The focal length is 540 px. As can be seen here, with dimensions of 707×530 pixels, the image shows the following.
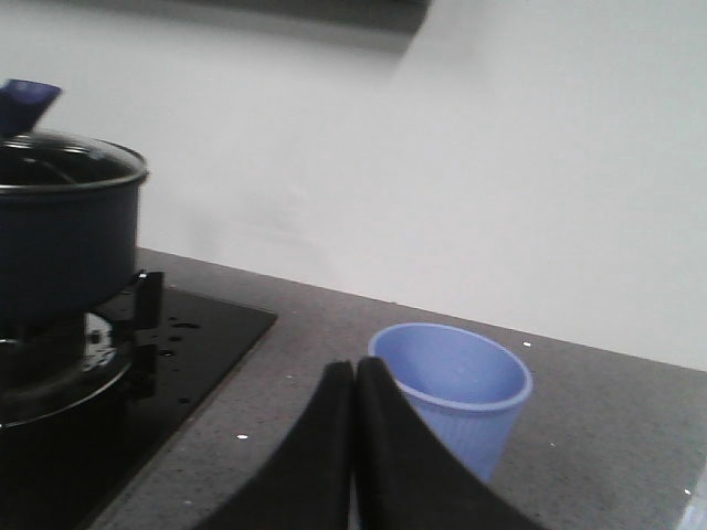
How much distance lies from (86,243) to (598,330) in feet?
1.665

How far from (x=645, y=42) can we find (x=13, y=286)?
544 millimetres

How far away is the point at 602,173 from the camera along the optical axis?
0.545 m

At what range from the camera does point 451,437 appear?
0.245 m

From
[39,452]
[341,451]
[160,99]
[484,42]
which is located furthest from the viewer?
[160,99]

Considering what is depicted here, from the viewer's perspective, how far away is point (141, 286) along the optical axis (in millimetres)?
427

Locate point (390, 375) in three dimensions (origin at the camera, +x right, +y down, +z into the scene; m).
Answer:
(0.006, 0.023, 0.100)

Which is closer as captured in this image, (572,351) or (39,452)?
(39,452)

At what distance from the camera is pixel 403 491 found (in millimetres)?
62

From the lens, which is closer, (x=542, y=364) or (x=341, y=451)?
(x=341, y=451)

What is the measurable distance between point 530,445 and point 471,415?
19.0cm

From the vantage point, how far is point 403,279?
612 mm

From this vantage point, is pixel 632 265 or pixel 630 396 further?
pixel 632 265

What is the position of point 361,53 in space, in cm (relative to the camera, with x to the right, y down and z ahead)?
(0.4, -20.2, 54.9)

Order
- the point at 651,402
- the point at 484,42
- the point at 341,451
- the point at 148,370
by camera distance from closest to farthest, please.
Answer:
1. the point at 341,451
2. the point at 148,370
3. the point at 651,402
4. the point at 484,42

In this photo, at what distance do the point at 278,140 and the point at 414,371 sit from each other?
0.353m

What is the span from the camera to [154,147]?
0.620m

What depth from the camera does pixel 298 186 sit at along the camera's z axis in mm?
601

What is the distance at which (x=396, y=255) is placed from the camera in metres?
0.605

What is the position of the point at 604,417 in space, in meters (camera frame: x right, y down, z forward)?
(0.204, 0.136, 0.450)

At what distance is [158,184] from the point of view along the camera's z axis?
0.633 meters

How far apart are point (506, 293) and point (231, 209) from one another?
325mm

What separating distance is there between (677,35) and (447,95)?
0.211 m
